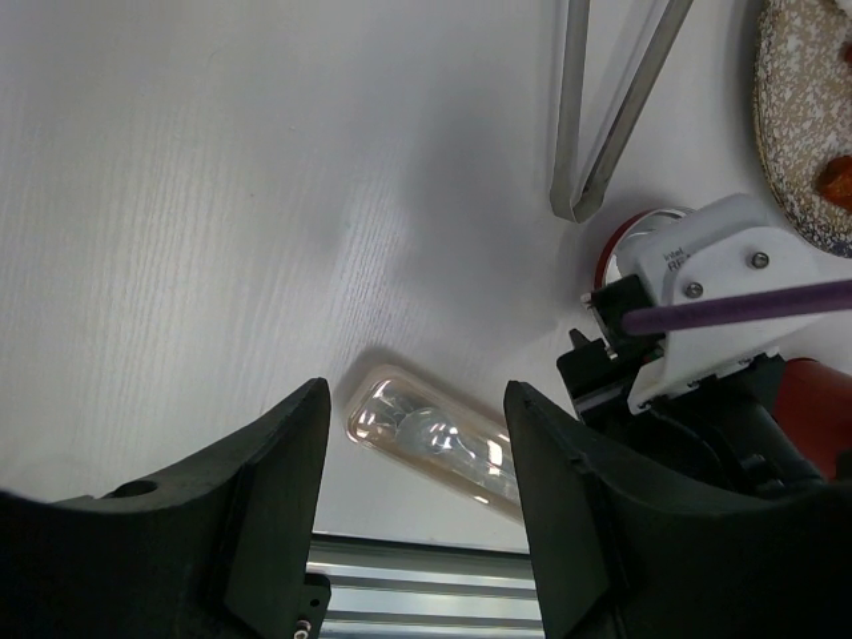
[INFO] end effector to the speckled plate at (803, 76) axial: 0.249 m
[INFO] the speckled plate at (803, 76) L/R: right
